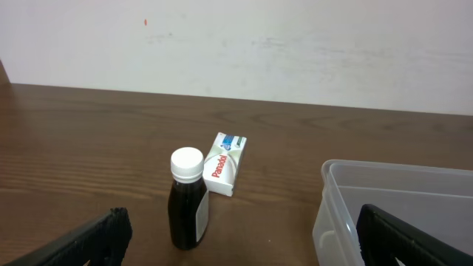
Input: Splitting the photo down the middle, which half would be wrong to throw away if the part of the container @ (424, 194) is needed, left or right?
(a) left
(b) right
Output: b
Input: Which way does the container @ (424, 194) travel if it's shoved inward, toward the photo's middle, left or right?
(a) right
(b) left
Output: b
